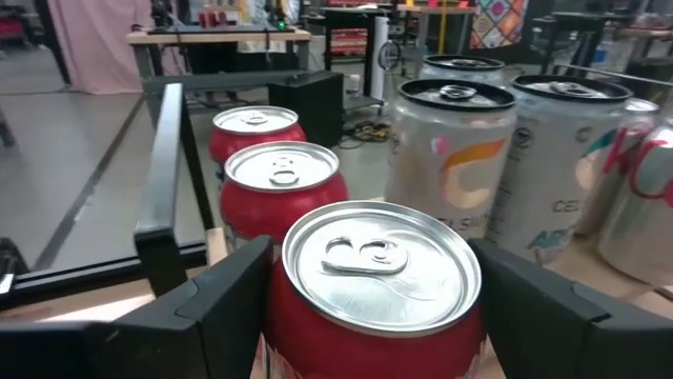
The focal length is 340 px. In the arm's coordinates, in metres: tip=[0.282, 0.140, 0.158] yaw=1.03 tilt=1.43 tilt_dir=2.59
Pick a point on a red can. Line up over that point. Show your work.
Red can: pixel (373, 284)
Spot straight below the gripper: (371, 252)
Error right in the image ≈ -0.003 m
Error up in the image ≈ -0.023 m
Image right, in the arm's axes = (cos(yaw), sin(yaw)) = (cos(1.03), sin(1.03)) = (0.515, 0.857)
Image up, in the arm's axes = (-sin(yaw), cos(yaw)) = (-0.857, 0.515)
Move = error right · image right + error up · image up = -0.003 · (0.515, 0.857) + (-0.023) · (-0.857, 0.515) = (0.018, -0.014) m
New position = tip + move = (0.282, 0.140) + (0.018, -0.014) = (0.300, 0.126) m
Distance to move = √(0.018² + (-0.014)²) = 0.023 m
Lined up already (within 0.02 m)? 0.023 ≥ 0.02, so no
